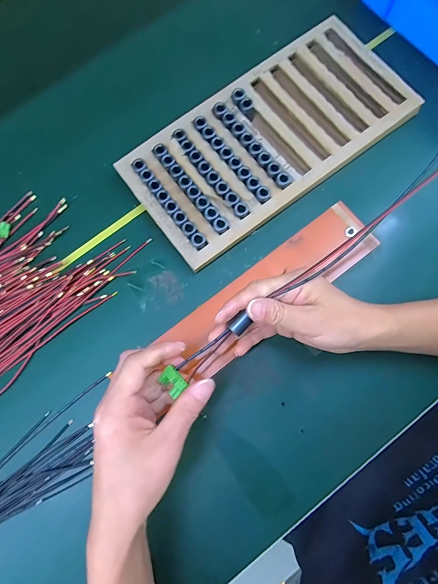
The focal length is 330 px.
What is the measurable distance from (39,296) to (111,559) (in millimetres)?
279

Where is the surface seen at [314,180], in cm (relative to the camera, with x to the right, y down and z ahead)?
(11.5, -13.5, 39.8)

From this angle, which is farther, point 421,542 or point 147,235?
point 147,235

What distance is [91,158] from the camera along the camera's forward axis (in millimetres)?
429

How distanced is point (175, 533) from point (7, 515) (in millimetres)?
184

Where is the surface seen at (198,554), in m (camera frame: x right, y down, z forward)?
(-0.021, 0.269, 0.337)

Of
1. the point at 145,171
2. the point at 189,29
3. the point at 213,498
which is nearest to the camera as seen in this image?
the point at 213,498

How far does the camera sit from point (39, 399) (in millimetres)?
375

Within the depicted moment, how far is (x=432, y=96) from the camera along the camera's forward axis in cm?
40.9

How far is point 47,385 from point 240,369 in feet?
0.727

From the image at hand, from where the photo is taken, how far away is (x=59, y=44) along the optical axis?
0.583 m

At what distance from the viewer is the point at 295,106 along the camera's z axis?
41.4 centimetres

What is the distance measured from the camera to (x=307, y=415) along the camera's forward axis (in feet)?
1.214

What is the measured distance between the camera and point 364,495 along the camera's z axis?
1.186 ft

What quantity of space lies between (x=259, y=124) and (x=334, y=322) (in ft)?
0.921

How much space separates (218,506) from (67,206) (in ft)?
1.295

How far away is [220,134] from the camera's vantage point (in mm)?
409

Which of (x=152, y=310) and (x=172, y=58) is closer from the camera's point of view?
(x=152, y=310)

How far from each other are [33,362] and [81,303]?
0.285 ft

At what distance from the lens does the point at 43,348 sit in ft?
1.271

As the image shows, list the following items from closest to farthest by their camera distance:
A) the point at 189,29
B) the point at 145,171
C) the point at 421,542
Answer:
1. the point at 421,542
2. the point at 145,171
3. the point at 189,29

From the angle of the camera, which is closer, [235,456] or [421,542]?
[421,542]

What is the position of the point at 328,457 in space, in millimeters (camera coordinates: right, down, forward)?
(120, 180, 358)
